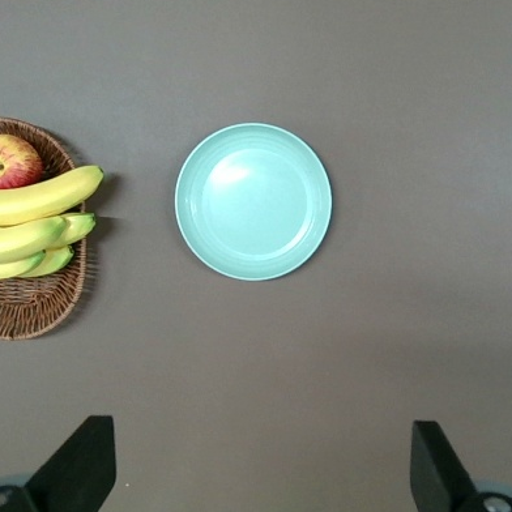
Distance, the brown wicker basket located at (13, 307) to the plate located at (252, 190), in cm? Measured point to point, the brown wicker basket located at (13, 307) and the plate located at (252, 190) are 35.7 cm apart.
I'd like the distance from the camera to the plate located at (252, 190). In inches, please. The range from the camera to the plate located at (252, 190) is 26.1 in.
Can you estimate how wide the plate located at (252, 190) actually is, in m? Side to side, the width of the plate located at (252, 190) is about 0.199 m.
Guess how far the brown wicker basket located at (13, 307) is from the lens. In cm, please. Relative to the camera, the brown wicker basket located at (13, 307) sits at a depth of 67.3 cm.
